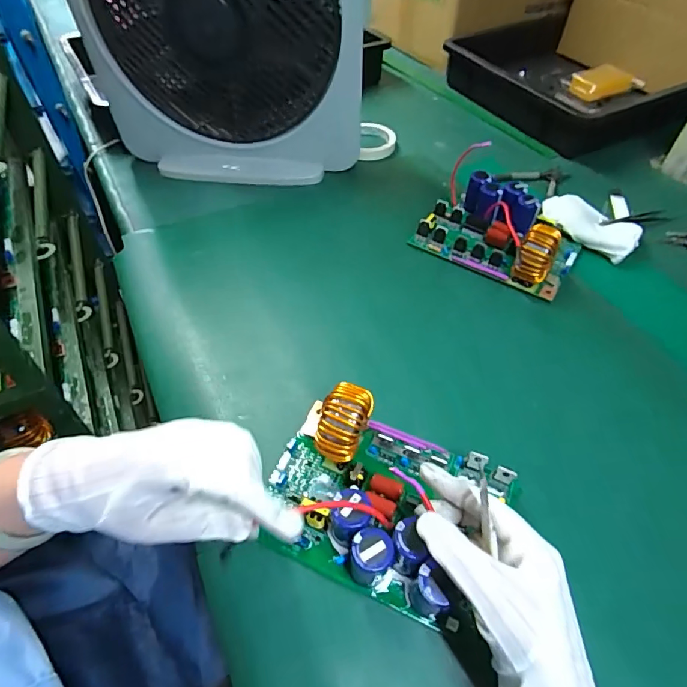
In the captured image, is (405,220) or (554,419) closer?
(554,419)

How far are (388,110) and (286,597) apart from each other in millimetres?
842

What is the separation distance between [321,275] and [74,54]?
0.720m

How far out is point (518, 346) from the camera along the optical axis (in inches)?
19.65

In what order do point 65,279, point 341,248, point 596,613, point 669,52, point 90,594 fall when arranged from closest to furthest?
point 596,613 → point 90,594 → point 341,248 → point 65,279 → point 669,52

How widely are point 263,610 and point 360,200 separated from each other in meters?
0.532

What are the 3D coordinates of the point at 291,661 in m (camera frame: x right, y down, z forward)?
(-0.036, 0.222, 0.316)

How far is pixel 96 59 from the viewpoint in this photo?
24.48 inches

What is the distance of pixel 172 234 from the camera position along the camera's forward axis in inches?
24.39

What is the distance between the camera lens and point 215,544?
34.8 centimetres

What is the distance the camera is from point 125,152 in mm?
734

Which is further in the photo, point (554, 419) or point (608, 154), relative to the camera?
point (608, 154)

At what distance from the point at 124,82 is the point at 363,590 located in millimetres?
705

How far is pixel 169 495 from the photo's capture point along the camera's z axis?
27.8 centimetres

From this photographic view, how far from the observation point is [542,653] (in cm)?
24.3

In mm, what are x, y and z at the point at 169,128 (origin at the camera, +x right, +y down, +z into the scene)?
(-261, -323, 680)

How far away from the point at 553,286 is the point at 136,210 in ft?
1.886

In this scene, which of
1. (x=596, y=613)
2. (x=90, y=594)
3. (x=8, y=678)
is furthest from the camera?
(x=90, y=594)

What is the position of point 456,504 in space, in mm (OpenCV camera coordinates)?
(79, 113, 318)

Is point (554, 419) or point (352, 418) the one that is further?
point (554, 419)

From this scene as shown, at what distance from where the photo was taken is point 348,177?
0.711 metres

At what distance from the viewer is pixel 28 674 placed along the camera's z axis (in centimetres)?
27.1

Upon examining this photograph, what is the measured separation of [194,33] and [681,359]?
2.284ft
